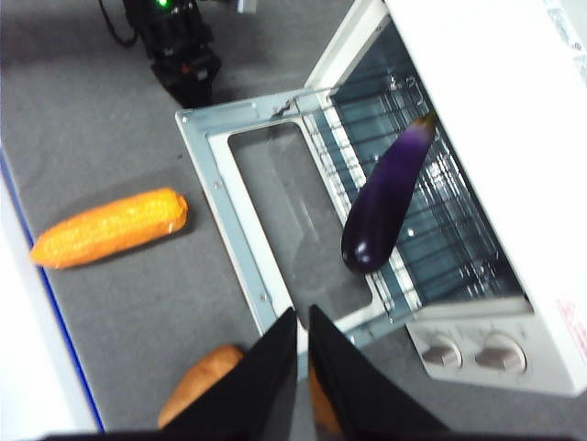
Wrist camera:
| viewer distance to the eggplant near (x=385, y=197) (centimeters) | 38.1 |
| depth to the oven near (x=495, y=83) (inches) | 13.4 |
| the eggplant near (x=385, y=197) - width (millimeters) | 46 |
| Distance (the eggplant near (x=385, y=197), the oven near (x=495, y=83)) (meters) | 0.129 |
